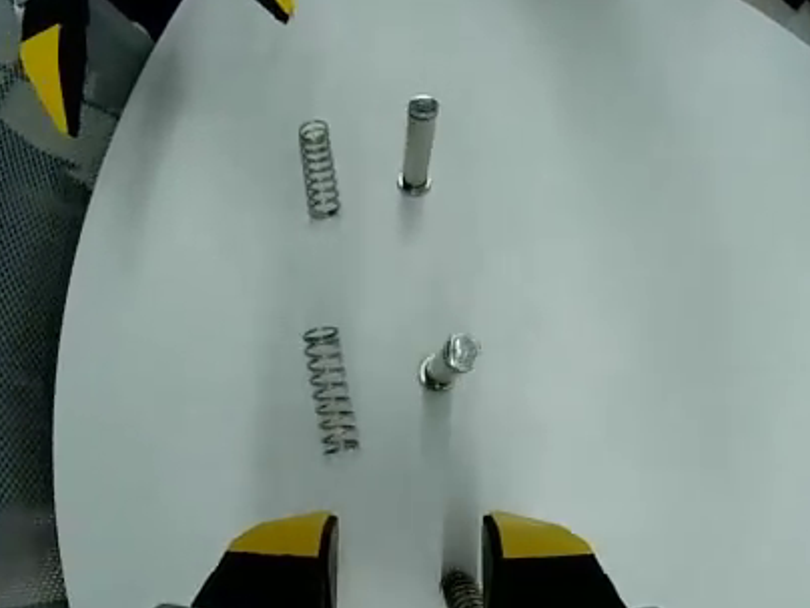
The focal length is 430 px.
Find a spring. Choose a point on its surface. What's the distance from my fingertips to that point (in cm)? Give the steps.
Where the fingertips would meet: pixel (406, 532), depth ≈ 12.5 cm
Spring: pixel (327, 376), depth ≈ 17.9 cm
Forward = object depth − fingertip depth = 17.9 − 12.5 = 5.4 cm
Right of the fingertips ≈ -3.2 cm
Down from the fingertips ≈ -4.5 cm
Total distance = √(forward² + right² + down²) = √(5.4² + (-3.2)² + (-4.5)²) = 7.7 cm
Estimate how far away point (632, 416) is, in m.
0.18
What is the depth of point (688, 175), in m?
0.21
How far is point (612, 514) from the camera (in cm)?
17.0
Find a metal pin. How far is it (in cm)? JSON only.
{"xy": [422, 111], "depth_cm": 14.3}
